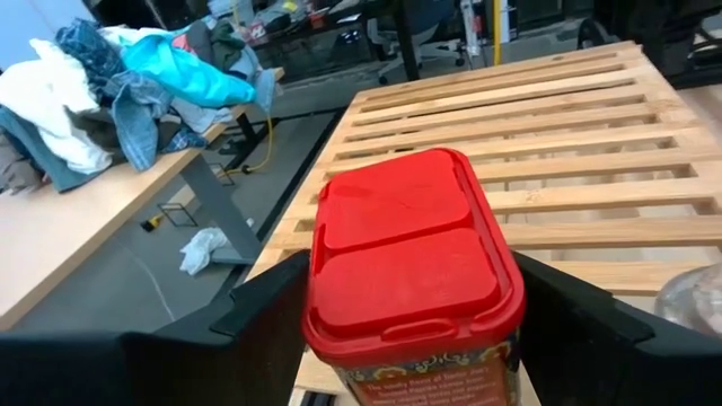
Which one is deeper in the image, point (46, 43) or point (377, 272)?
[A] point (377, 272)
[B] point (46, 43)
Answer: B
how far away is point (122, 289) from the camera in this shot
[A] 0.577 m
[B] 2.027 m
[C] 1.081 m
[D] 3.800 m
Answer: B
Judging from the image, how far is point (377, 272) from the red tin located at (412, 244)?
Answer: 0.011 m
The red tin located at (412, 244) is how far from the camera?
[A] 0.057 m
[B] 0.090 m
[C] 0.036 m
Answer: B
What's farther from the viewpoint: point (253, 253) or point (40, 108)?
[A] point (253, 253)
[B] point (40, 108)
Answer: A
